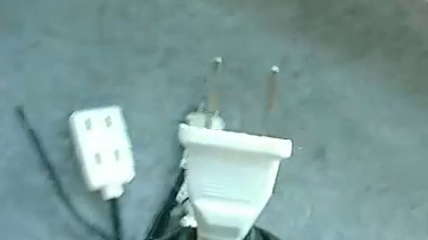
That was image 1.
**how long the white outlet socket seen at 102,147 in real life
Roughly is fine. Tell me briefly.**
Around 6 cm, longest side.

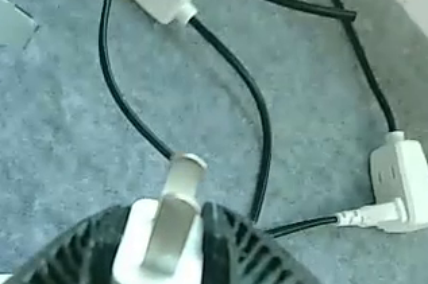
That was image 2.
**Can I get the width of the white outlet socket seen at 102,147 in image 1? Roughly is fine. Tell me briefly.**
roughly 3 cm

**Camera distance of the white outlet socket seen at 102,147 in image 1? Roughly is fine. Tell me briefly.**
Roughly 32 cm.

